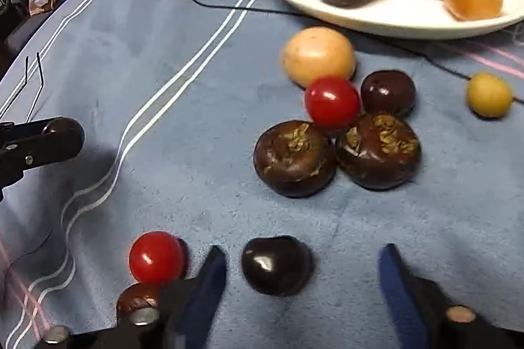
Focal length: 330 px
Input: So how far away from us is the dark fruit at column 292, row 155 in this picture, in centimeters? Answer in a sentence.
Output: In this image, the depth of the dark fruit at column 292, row 155 is roughly 16.5 centimeters.
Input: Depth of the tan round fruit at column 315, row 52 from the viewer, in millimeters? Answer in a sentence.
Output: In this image, the depth of the tan round fruit at column 315, row 52 is roughly 185 millimeters.
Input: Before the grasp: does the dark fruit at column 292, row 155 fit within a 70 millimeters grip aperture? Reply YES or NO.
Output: YES
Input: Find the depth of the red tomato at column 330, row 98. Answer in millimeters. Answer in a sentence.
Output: From the lens, the red tomato at column 330, row 98 is about 170 millimeters away.
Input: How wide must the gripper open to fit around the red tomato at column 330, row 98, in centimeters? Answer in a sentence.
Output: From the image, the width of the red tomato at column 330, row 98 is estimated at 3.0 centimeters.
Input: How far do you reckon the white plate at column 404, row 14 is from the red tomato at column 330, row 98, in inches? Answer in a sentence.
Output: A straight line from the white plate at column 404, row 14 to the red tomato at column 330, row 98 would be 4.2 inches long.
